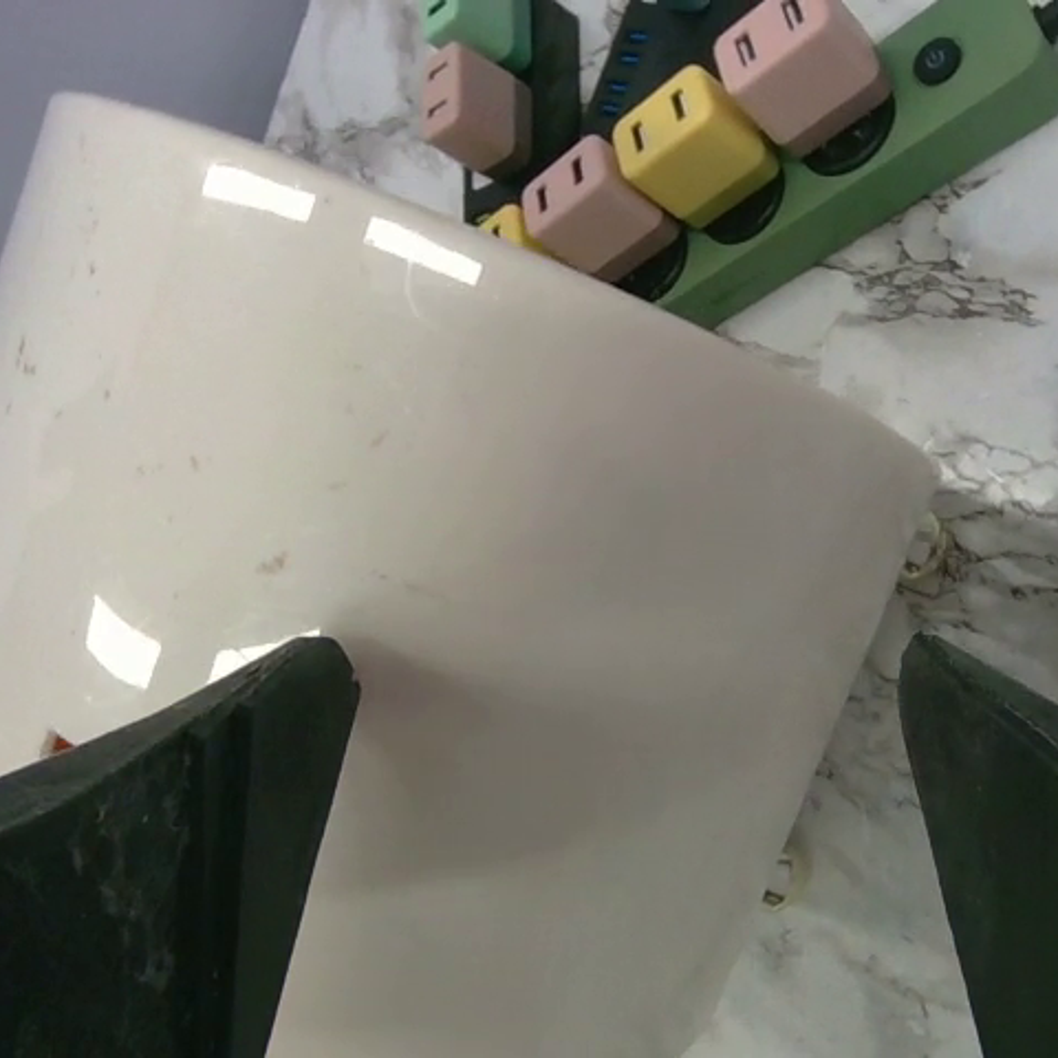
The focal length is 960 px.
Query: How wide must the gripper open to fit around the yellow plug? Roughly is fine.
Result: 0.04 m
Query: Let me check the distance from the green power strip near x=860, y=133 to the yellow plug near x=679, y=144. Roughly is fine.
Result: 0.06 m
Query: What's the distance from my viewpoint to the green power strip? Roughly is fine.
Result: 0.32 m
